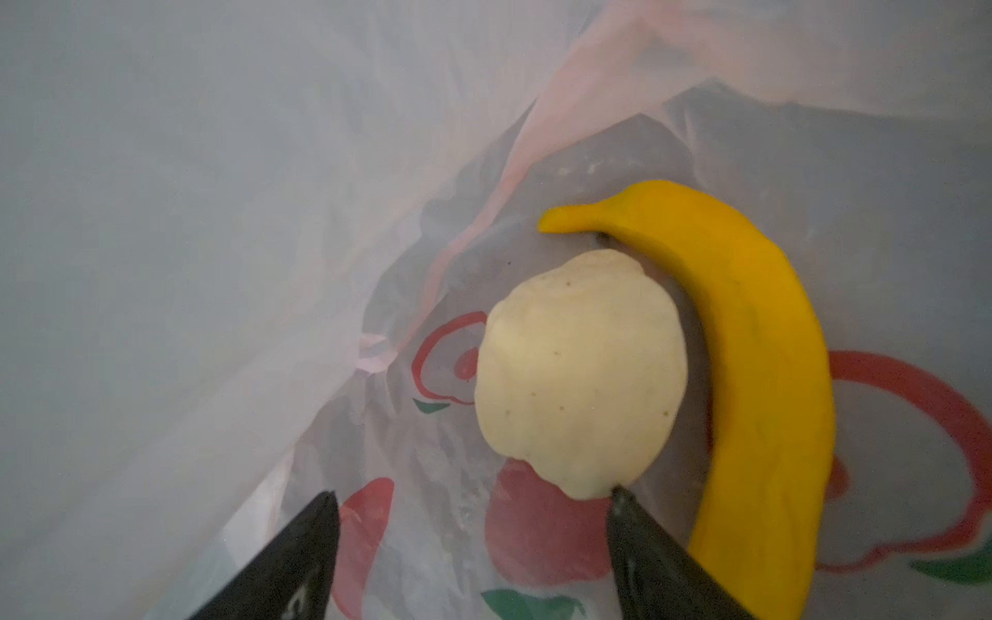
1. To aim at the banana at (x=752, y=376), where should the TCP go, across and up or down? Measure in inches. Return JSON. Count right and down as positive.
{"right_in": 3.5, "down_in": -0.8}
2. What distance along the pointing axis separates the jaws from the banana at (x=752, y=376)? Measure in inches. Return JSON.
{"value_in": 1.1}
